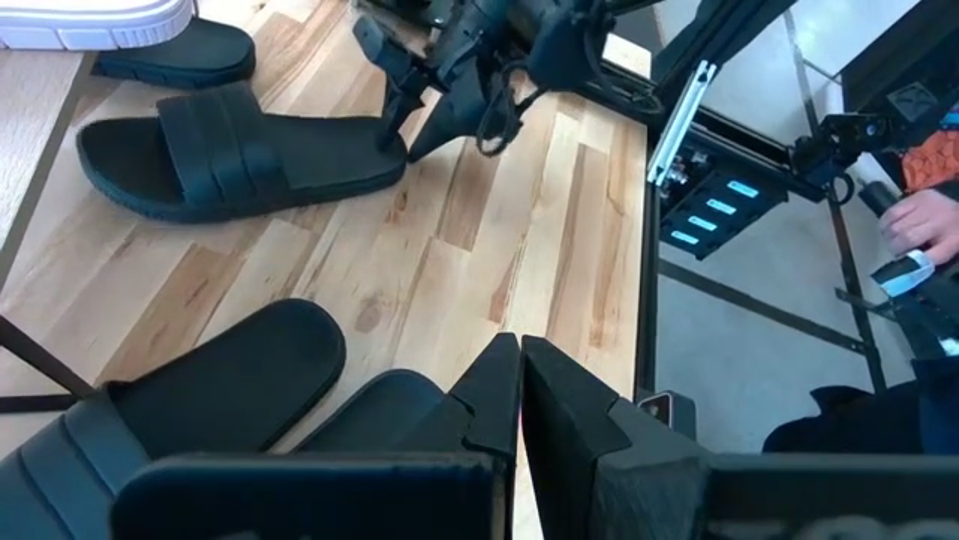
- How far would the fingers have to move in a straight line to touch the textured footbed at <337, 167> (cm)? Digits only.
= 38.3
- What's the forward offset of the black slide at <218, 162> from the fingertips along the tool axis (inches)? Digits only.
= 11.3
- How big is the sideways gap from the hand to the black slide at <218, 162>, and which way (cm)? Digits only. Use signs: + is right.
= -21.9
